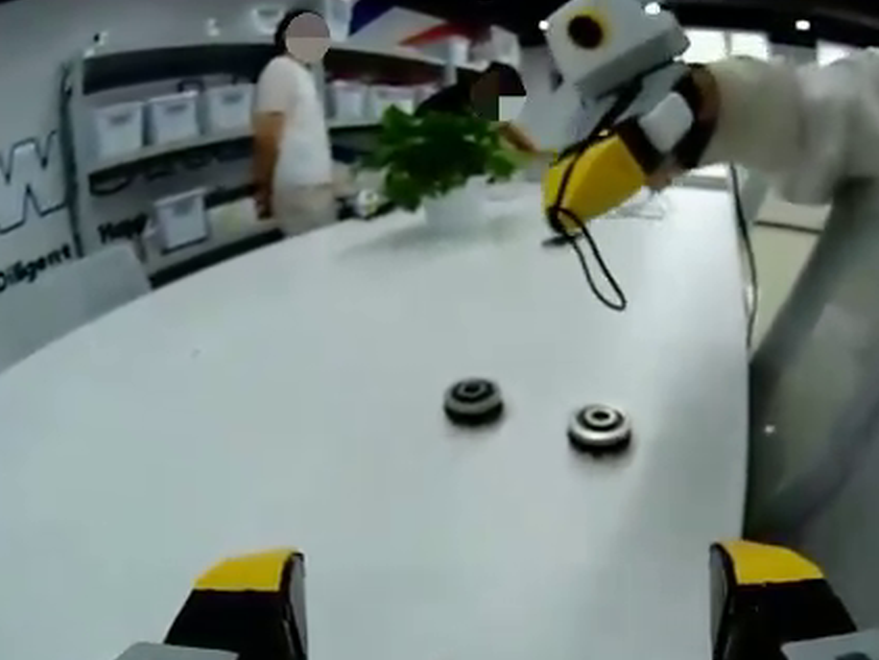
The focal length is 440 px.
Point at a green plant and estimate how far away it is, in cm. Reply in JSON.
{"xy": [429, 153], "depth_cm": 85.0}
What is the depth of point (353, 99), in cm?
241.2
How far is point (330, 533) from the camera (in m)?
0.222
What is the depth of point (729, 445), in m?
0.266
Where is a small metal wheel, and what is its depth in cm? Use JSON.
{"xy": [474, 404], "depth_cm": 30.8}
